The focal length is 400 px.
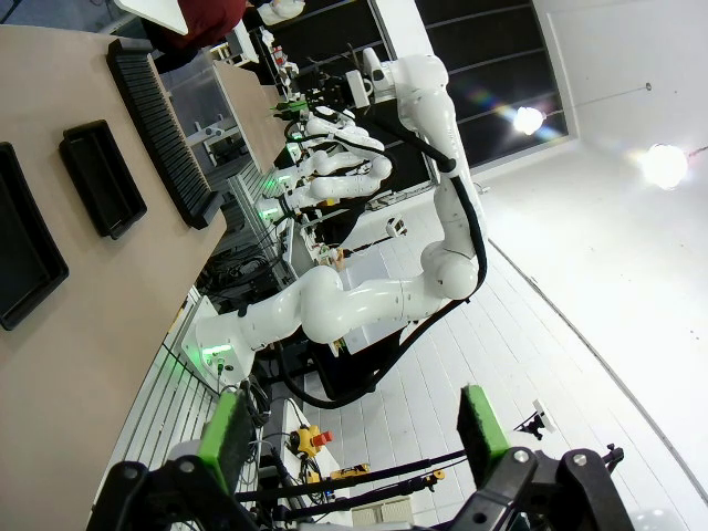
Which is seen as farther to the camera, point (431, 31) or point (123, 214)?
point (431, 31)

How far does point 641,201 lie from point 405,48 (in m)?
3.16

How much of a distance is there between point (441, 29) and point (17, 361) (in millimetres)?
5107

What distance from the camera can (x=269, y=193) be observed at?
225.3 centimetres

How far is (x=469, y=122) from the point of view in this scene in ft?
15.25

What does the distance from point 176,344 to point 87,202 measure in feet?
1.52

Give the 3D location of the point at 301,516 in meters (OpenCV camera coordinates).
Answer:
(-0.137, 0.625, 0.874)

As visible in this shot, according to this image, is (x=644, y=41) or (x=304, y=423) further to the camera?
(x=644, y=41)

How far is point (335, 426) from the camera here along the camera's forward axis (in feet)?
8.84

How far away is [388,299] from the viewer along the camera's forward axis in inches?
35.65

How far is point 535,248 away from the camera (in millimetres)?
3280

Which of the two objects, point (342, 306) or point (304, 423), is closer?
point (342, 306)

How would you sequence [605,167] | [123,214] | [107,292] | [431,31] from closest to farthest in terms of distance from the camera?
[107,292]
[123,214]
[605,167]
[431,31]

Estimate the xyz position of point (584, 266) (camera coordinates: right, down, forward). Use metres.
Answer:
(1.822, -0.033, 2.814)

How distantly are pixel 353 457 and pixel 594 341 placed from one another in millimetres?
1749

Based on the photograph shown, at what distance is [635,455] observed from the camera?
5.013 ft

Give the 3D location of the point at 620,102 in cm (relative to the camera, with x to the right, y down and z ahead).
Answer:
(291.3, -184.8, 342.9)

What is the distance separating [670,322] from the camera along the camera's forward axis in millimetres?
2001

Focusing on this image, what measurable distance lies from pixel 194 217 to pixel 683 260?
3.18 m

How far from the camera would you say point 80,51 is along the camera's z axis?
0.55 meters

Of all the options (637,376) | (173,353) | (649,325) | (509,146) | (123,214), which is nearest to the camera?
(123,214)

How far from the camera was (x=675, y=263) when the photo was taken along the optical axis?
2.31 meters

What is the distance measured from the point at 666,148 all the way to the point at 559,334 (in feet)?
7.68
